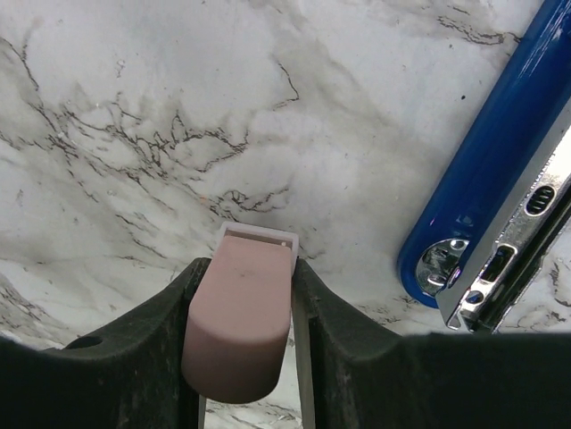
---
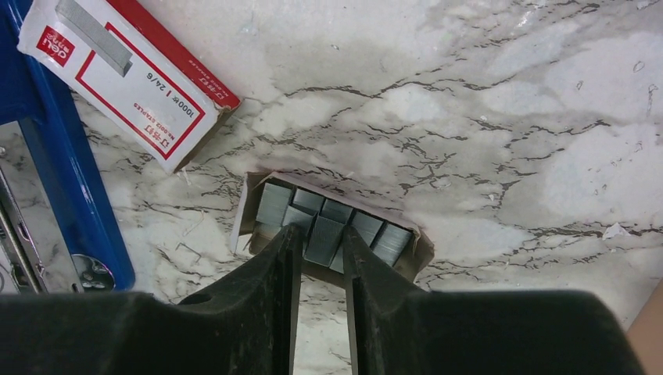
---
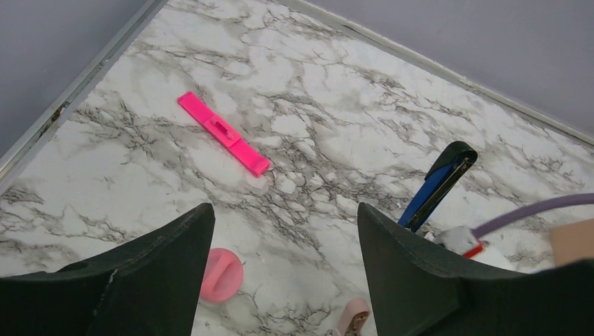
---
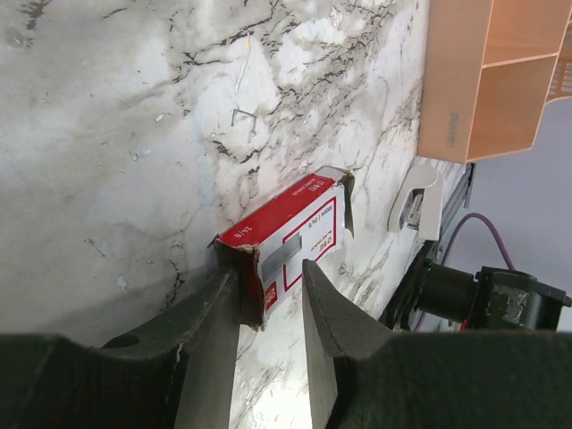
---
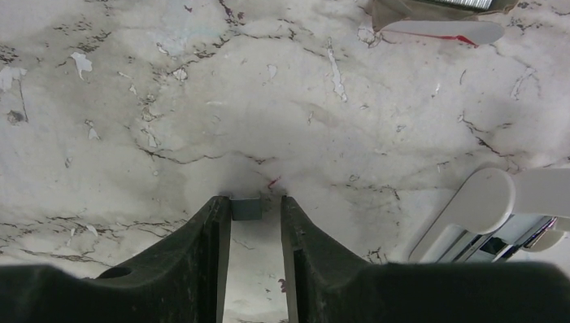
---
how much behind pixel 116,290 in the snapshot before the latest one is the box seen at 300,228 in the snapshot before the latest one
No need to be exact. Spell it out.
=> fifty millimetres
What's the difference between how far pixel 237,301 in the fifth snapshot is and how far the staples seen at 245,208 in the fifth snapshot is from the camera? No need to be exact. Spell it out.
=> thirty millimetres
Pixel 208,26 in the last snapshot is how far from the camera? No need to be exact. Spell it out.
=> one hundred eighteen millimetres
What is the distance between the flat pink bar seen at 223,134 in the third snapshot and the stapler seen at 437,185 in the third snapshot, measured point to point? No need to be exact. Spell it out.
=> two hundred seventy-nine millimetres
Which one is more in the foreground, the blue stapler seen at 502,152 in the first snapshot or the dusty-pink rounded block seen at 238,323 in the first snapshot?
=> the dusty-pink rounded block
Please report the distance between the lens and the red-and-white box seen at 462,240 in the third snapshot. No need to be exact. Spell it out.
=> two hundred twenty-five millimetres
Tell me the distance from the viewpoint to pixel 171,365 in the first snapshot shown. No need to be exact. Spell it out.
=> eighty millimetres
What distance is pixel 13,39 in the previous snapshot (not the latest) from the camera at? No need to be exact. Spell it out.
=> seventy-four millimetres
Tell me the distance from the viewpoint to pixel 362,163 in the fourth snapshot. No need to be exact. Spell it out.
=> two hundred forty-four millimetres
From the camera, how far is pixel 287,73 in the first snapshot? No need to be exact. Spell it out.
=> one hundred thirty-seven millimetres
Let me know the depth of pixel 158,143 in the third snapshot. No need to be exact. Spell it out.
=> three hundred ninety-seven millimetres
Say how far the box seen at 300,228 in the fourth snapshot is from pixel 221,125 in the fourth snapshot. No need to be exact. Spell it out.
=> fifty-three millimetres
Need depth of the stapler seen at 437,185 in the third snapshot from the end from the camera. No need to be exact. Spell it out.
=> three hundred fifty-two millimetres
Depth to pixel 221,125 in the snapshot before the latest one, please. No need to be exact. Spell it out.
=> one hundred twenty-eight millimetres
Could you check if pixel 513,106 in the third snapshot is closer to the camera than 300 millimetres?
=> no
